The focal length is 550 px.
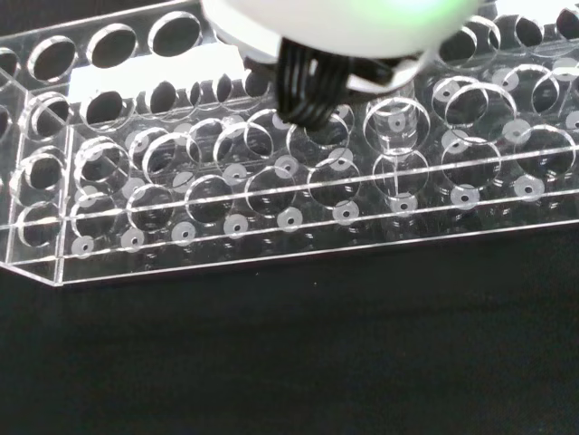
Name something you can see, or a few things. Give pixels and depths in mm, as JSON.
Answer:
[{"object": "rack", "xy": [270, 208], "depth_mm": 240}]

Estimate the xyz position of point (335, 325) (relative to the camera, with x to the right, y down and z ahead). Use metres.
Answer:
(0.017, 0.043, 0.220)

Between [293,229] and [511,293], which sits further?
[293,229]

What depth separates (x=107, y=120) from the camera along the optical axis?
0.894 ft

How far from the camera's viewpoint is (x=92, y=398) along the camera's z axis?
23.0 centimetres

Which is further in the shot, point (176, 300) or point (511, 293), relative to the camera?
point (176, 300)

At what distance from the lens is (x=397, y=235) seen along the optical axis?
0.227 metres

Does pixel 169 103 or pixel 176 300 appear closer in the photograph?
pixel 176 300

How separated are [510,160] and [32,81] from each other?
0.625 ft

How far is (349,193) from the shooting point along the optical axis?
235 mm

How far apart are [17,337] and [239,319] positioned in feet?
0.334

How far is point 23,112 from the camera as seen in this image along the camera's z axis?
0.226m

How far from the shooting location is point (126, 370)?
23.1 centimetres

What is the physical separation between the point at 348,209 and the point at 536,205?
0.074 m

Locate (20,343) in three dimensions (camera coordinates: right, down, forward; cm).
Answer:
(-11.9, 5.5, 24.6)

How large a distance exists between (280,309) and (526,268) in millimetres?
97

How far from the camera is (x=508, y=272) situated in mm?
213

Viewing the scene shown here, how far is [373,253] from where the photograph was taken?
0.227 meters
